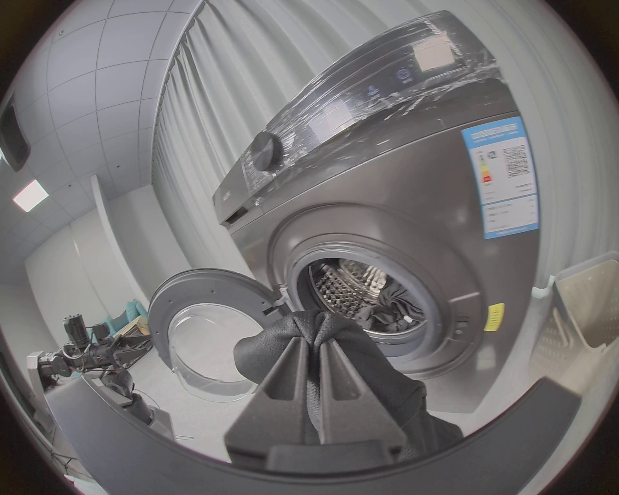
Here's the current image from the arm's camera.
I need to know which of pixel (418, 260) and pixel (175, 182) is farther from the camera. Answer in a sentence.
I think pixel (175, 182).
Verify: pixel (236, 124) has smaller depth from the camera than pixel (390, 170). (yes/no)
no
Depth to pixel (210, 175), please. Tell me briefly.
Roughly 126.1 cm from the viewpoint.
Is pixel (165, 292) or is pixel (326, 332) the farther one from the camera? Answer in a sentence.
Pixel (165, 292) is deeper.
